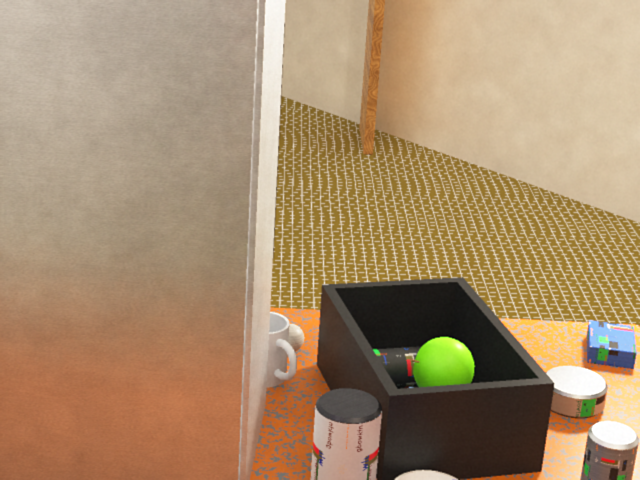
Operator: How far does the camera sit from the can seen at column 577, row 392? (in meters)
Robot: 1.58
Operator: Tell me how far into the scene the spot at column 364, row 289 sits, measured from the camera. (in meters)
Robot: 1.64
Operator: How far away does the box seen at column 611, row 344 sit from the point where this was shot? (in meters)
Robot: 1.74
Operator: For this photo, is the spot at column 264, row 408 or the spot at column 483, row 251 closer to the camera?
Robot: spot at column 264, row 408
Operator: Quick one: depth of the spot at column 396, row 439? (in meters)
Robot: 1.40
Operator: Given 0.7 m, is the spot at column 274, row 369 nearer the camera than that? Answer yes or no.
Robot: no
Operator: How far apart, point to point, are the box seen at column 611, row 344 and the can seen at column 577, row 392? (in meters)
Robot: 0.18
